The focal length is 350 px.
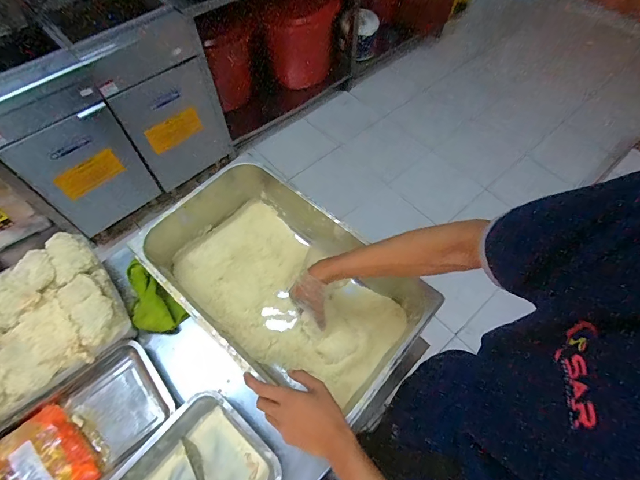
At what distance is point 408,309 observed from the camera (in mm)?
683

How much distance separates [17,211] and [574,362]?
80.34 inches

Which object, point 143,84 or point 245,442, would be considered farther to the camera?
point 143,84

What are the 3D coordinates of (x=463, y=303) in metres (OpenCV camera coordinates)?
(0.280, 0.124, 0.673)

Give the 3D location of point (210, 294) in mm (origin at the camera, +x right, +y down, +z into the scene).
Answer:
(-235, 118, 747)

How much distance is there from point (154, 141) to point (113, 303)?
1.165 meters

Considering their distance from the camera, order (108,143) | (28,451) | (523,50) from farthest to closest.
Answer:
(108,143)
(28,451)
(523,50)

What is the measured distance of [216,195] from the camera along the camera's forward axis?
0.824 m

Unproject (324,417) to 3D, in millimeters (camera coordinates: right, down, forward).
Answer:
(6, 253, 494)

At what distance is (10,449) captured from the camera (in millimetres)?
587

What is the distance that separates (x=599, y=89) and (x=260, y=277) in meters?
0.642

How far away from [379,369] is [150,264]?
483 millimetres

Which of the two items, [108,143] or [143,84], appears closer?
[143,84]

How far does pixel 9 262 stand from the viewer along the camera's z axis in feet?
5.369

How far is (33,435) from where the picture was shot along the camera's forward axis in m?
0.612

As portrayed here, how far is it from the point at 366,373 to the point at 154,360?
0.436 m

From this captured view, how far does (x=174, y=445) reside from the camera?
0.626 meters

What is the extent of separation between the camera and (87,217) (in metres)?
1.753

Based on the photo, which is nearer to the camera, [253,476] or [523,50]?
[523,50]

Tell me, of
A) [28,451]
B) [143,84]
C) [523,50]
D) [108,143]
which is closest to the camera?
[523,50]

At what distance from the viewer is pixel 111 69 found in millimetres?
1266

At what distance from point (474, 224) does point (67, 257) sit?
0.750m

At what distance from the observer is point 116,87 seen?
1316 mm
